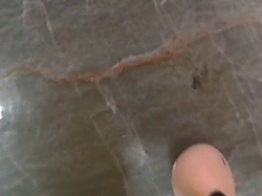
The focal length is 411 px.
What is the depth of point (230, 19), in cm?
8.5
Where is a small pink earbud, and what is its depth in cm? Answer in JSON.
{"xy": [204, 188], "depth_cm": 9.2}
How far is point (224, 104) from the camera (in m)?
0.093
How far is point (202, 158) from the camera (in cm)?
9.4
